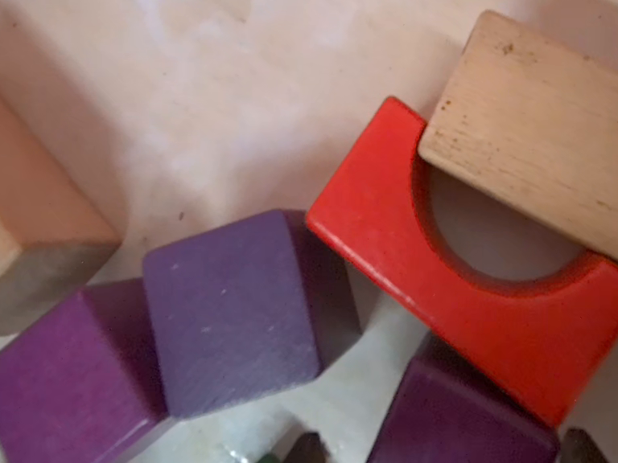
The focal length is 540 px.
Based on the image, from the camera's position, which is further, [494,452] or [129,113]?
[129,113]

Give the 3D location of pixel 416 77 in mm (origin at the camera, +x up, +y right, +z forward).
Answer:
(35, 26, 126)

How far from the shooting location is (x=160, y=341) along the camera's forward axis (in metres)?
0.11

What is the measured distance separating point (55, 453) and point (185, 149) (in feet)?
0.21

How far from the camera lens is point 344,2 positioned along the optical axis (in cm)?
13.1

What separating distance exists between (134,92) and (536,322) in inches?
4.42

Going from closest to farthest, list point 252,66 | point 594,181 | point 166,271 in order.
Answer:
1. point 594,181
2. point 166,271
3. point 252,66

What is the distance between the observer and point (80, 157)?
15.4 centimetres

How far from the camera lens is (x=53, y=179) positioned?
0.14 m

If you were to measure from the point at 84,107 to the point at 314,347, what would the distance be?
0.09m

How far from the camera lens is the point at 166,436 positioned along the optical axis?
0.15 meters

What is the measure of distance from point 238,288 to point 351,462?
0.05 meters

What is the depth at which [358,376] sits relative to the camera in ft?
0.43

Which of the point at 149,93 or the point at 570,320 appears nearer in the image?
the point at 570,320

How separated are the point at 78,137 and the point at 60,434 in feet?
0.22

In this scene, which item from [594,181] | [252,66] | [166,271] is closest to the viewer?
[594,181]

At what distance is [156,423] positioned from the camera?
115 mm

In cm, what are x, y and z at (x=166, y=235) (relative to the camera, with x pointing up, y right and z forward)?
(0.0, -3.3, 14.6)

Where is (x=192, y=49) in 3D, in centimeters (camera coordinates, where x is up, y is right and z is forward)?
(4.4, -2.8, 14.4)

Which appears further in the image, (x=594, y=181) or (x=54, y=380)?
(x=54, y=380)

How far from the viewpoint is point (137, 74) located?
14.9cm

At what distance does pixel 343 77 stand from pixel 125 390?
0.249 feet

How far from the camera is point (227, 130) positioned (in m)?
0.14
